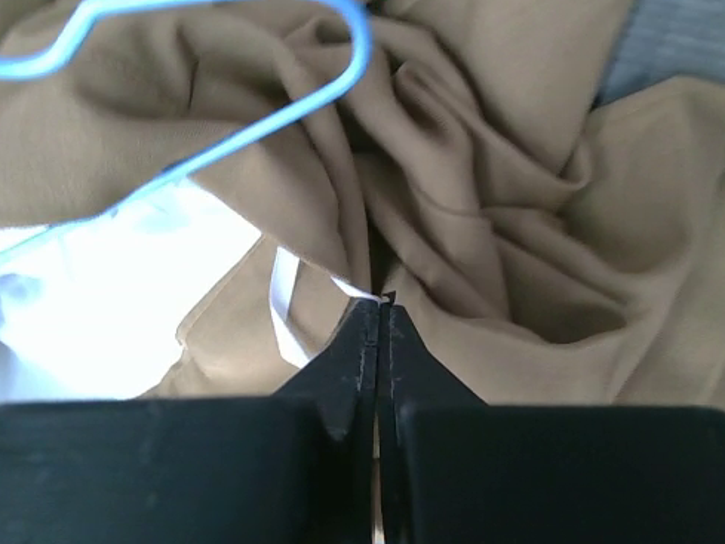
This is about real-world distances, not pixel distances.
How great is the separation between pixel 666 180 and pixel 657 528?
0.507ft

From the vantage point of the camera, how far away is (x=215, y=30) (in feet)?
0.58

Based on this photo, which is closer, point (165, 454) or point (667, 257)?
point (165, 454)

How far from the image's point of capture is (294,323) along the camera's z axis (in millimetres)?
197

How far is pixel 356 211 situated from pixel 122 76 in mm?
78

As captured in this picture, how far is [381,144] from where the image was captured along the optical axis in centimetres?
17.3

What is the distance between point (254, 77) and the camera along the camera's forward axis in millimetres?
177

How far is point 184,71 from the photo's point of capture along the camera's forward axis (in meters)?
0.18

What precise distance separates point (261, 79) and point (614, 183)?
11.3 centimetres

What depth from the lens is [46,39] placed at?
241 mm

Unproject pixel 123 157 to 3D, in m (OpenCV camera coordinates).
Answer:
(-0.063, -0.030, 0.156)

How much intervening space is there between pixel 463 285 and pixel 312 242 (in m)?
0.04

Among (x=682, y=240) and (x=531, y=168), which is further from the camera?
(x=531, y=168)

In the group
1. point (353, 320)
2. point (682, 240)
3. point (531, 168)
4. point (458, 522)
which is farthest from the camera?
point (531, 168)

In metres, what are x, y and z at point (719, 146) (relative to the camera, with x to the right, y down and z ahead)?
(0.104, -0.037, 0.162)

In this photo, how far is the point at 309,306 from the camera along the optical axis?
0.633 feet

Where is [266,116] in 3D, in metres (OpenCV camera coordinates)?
(-0.028, -0.045, 0.169)

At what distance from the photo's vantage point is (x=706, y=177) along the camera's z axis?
15.7cm

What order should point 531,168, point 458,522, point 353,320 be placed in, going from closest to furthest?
point 458,522
point 353,320
point 531,168

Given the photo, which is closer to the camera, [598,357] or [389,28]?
[598,357]

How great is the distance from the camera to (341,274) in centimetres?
16.3

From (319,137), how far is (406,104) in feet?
0.11

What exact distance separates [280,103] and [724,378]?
0.17m
